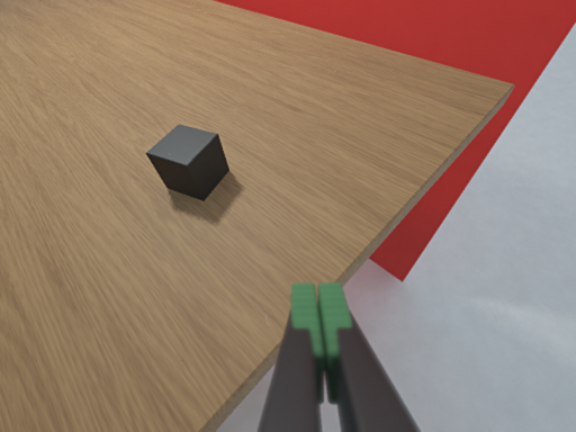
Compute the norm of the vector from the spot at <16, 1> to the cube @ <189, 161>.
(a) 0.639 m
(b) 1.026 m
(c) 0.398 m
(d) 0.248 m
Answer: b
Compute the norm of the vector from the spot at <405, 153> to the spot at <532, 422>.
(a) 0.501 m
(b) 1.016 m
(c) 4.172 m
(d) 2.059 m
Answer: b
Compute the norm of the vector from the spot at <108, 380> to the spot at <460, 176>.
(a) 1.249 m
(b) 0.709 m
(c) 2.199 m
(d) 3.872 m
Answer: b
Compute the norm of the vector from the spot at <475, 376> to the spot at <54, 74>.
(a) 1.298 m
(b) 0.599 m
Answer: a
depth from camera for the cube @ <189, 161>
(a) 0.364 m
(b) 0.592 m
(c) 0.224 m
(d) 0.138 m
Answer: c
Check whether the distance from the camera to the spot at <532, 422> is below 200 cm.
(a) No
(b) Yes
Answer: b
